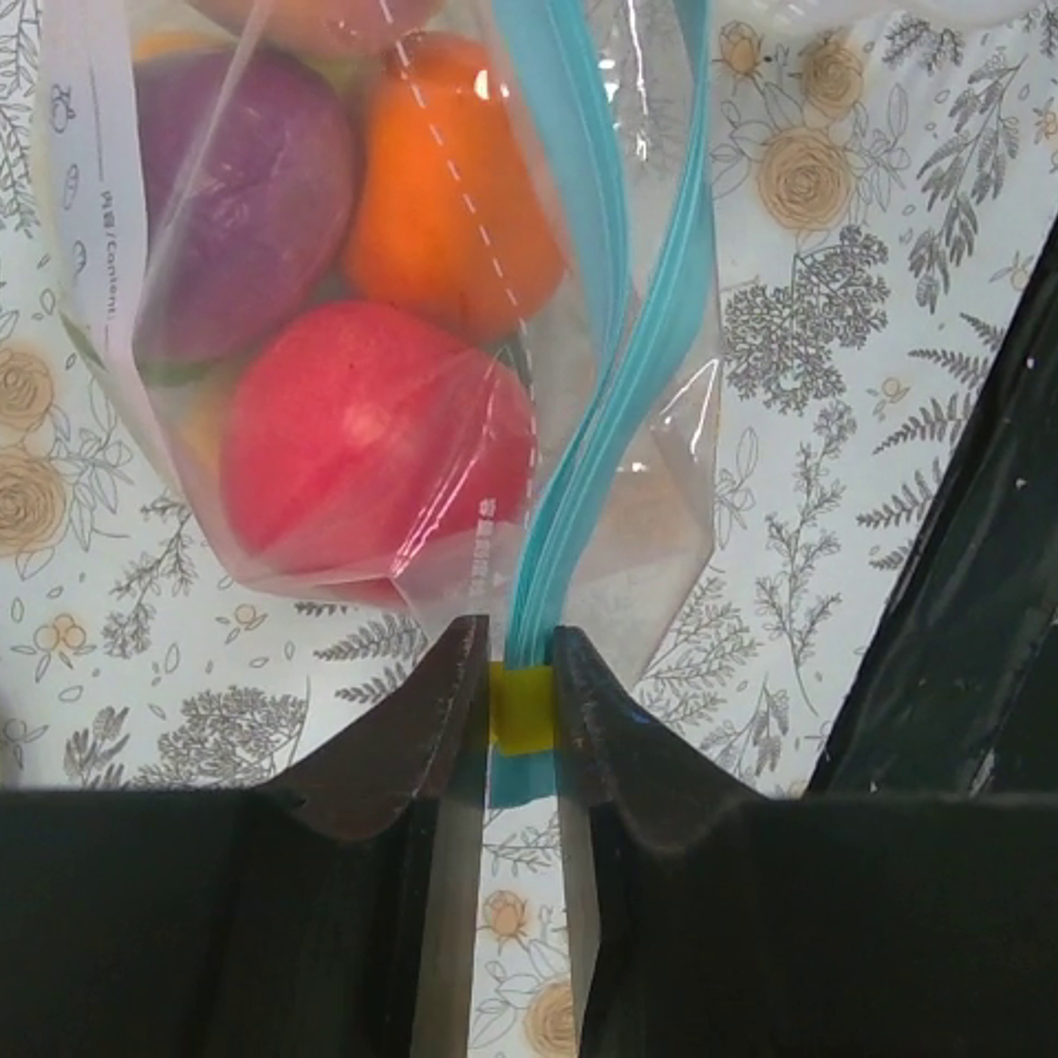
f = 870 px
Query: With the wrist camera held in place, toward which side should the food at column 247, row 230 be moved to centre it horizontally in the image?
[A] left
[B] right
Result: [B]
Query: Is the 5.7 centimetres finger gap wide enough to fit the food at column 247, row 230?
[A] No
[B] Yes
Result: [B]
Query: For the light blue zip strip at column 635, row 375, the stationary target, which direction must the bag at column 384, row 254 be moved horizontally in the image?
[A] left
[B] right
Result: [B]
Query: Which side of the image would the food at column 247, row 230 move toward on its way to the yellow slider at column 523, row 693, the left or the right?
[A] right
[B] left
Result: [A]
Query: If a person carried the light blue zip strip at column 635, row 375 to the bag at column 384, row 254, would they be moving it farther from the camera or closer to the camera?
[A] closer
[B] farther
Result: [B]
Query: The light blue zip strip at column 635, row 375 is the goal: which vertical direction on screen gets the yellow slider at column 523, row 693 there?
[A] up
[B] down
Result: [A]
